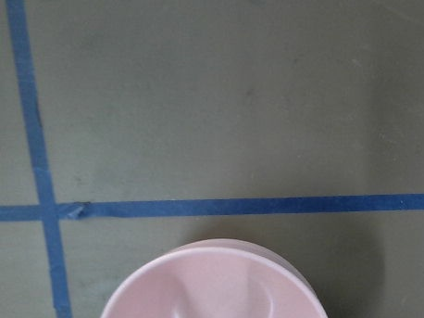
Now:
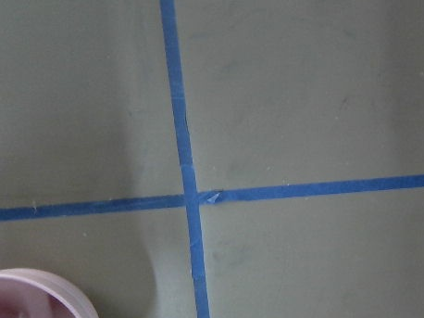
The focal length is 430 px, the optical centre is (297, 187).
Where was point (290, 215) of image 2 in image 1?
[177, 239]
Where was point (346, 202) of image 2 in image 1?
[251, 226]
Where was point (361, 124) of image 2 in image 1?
[271, 125]
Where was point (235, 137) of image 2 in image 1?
[103, 135]
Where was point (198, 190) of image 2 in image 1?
[57, 201]
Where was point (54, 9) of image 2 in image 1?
out of view
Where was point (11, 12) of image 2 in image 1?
out of view
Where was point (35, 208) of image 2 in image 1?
out of view
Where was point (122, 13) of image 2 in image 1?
out of view
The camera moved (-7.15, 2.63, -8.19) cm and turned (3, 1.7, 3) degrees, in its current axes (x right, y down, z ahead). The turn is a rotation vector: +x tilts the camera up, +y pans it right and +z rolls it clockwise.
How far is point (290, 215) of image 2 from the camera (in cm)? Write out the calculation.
In image 1: (177, 239)
Lens distortion: small
Without the rotation = (177, 239) rotated by (-3, -1.7, -3) degrees = (166, 269)
Disparity in x = 166 - 290 = -124 px
Pixels from centre = 166 - 297 = -131 px
Depth = (focal length * move right - pixels from centre * move ahead) / disparity = (430 * (-7.15) - (-131) * (-8.19)) / (-124) = (-3074.5 - 1072.89) / (-124) = -4147.39 / (-124) = 33.4 cm
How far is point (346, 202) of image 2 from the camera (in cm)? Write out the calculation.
In image 1: (251, 226)
Lens distortion: small
Without the rotation = (251, 226) rotated by (-3, -1.7, -3) degrees = (240, 252)
Disparity in x = 240 - 346 = -106 px
Pixels from centre = 240 - 297 = -57 px
Depth = (focal length * move right - pixels from centre * move ahead) / disparity = (430 * (-7.15) - (-57) * (-8.19)) / (-106) = (-3074.5 - 466.83) / (-106) = -3541.33 / (-106) = 33.4 cm
